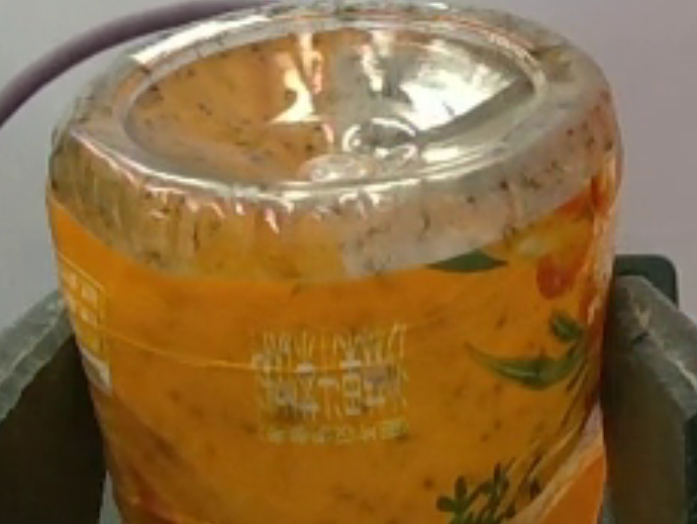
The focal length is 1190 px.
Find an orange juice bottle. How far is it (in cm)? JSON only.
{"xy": [331, 216], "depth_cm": 10.1}
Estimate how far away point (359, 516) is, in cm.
11.2
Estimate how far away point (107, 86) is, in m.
0.124
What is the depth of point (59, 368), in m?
0.121
